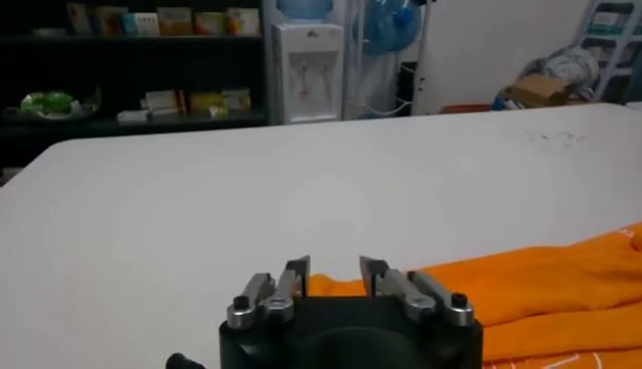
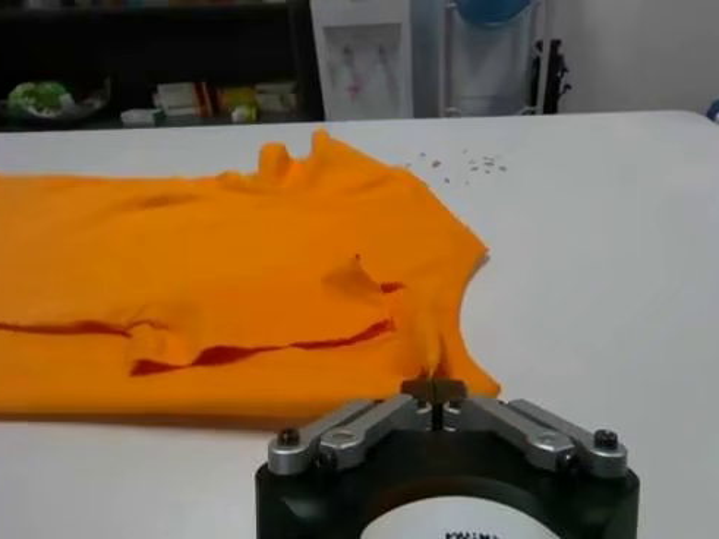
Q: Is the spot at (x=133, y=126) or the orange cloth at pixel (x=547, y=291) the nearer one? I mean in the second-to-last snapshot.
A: The orange cloth at pixel (x=547, y=291).
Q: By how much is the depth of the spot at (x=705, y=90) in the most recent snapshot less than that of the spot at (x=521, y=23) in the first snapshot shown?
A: 0.33m.
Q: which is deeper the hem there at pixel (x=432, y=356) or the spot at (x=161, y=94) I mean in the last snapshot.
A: The spot at (x=161, y=94).
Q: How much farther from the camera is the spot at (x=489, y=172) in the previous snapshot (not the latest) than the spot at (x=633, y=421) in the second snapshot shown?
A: 0.26m.
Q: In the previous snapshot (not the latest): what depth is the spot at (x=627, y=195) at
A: 0.43m.
